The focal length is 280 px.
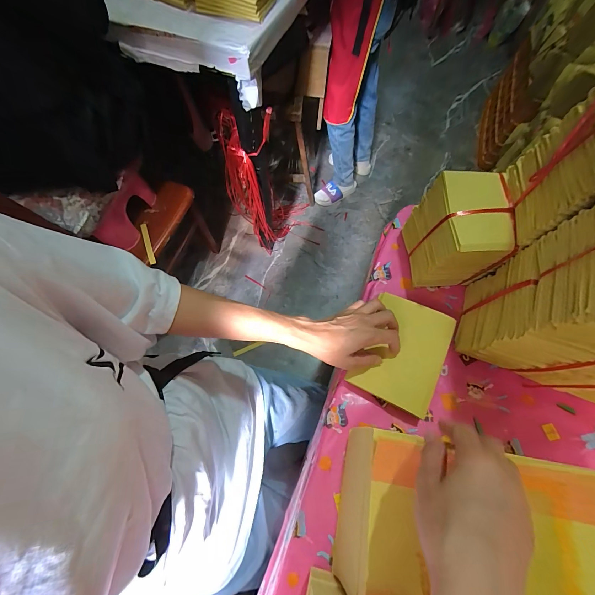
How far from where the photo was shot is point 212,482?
42.8 centimetres

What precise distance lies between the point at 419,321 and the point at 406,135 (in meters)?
1.57

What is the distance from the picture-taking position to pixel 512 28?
1.72 metres

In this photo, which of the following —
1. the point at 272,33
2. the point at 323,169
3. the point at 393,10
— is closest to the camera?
the point at 272,33

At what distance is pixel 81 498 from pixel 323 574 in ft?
0.97

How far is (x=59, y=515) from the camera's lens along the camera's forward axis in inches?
6.71

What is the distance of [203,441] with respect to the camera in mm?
424

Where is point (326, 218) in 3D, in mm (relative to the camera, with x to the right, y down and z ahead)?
(148, -406, 1447)

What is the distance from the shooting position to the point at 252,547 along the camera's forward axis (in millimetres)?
487

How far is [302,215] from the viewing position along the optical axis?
4.775 ft

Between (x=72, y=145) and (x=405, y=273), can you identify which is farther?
(x=72, y=145)

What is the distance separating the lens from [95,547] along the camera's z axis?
18.5 centimetres

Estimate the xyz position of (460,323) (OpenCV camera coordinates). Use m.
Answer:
(0.259, 0.042, 0.450)

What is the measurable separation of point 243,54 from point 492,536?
0.84 m

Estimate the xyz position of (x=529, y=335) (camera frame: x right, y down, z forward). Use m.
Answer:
(0.252, 0.041, 0.307)

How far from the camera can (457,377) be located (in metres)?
0.43

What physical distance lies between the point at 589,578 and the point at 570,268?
286 mm

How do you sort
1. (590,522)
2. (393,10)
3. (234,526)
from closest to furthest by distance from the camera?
1. (590,522)
2. (234,526)
3. (393,10)

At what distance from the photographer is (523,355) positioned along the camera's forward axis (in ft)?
1.16

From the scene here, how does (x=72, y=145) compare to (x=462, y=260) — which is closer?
(x=462, y=260)

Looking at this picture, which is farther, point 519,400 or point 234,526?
point 234,526

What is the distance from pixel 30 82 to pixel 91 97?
0.21 metres

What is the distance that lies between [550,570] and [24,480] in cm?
42.4
